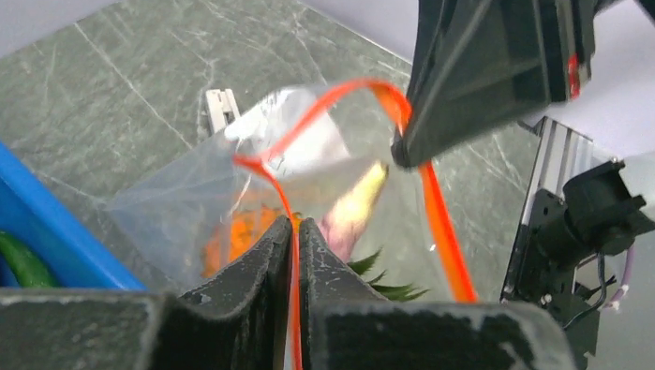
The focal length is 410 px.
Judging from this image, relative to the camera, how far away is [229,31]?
653 millimetres

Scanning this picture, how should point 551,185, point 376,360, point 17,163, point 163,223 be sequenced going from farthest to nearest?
point 551,185 > point 163,223 > point 17,163 > point 376,360

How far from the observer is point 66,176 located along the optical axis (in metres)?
0.442

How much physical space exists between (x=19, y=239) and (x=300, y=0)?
24.38 inches

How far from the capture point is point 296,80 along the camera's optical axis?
2.067 ft

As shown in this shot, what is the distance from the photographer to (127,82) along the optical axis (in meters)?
0.540

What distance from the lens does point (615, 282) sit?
0.562 metres

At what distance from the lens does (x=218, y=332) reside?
0.044 m

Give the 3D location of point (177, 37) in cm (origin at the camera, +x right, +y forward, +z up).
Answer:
(-23.4, 61.6, 23.1)

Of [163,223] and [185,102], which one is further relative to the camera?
[185,102]

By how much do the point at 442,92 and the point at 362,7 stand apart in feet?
2.135

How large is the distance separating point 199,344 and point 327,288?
0.044 m

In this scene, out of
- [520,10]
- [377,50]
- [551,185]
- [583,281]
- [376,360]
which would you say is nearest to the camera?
[376,360]

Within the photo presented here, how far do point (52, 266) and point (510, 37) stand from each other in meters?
0.403

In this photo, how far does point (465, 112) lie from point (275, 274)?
133 mm

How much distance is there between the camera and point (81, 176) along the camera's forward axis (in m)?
0.446

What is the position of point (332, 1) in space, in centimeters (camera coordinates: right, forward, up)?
(0.9, 78.0, 35.9)

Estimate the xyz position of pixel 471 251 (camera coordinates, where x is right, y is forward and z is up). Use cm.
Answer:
(18.7, 53.4, -8.6)

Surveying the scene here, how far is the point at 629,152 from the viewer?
72.3 centimetres

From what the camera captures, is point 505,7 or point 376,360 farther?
point 505,7

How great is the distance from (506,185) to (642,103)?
10.74 inches

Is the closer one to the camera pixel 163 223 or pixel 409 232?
pixel 163 223

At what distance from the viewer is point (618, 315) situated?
1.757ft
